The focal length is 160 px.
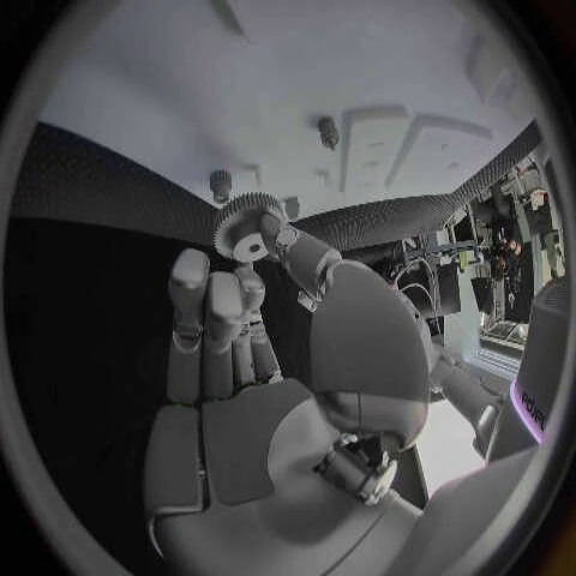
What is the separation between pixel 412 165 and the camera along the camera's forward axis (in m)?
0.13

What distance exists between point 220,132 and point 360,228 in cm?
37.5

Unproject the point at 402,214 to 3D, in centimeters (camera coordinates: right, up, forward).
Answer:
(27.0, 13.3, 29.6)

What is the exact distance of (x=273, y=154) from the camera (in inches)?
5.02

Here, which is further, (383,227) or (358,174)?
(383,227)

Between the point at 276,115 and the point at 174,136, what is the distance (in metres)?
0.07

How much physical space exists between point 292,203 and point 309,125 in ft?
0.34

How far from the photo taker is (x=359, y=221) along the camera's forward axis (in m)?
0.33

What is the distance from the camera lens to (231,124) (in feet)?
0.29

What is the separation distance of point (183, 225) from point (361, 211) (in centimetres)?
31.5

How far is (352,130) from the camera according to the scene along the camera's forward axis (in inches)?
3.82

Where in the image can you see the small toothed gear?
(250, 223)

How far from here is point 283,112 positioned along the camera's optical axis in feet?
0.29

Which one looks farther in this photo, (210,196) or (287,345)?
(287,345)

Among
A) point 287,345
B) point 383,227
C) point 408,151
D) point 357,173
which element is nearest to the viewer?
point 408,151

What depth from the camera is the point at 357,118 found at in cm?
8.8

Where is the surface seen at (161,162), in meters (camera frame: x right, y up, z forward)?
(-0.103, 0.085, 0.098)

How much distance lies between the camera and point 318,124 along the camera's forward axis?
0.328ft
